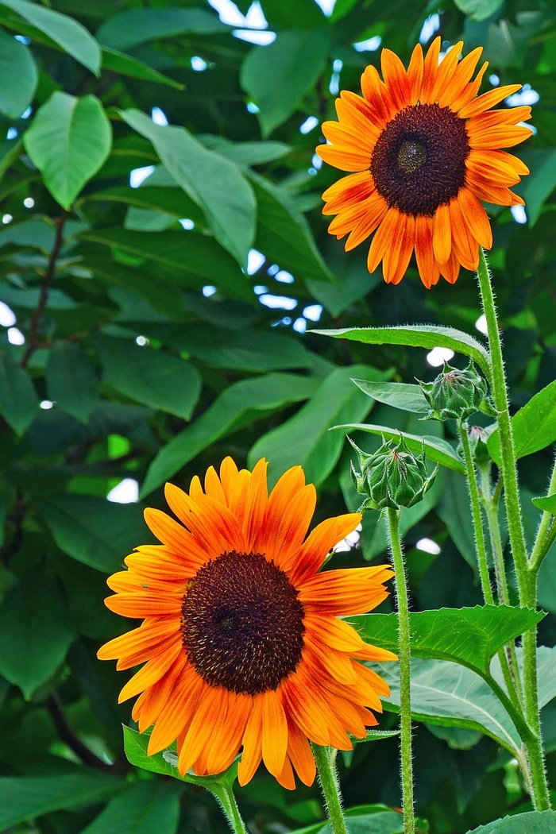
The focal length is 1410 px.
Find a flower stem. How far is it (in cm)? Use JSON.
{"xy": [476, 515], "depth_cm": 69.2}
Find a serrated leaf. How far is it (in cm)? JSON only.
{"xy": [453, 632], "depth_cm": 67.6}
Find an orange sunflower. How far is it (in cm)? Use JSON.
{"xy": [246, 628], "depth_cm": 63.0}
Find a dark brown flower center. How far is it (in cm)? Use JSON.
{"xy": [241, 623], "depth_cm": 63.0}
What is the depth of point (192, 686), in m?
0.634
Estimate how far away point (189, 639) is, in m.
0.637
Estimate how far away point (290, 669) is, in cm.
62.5
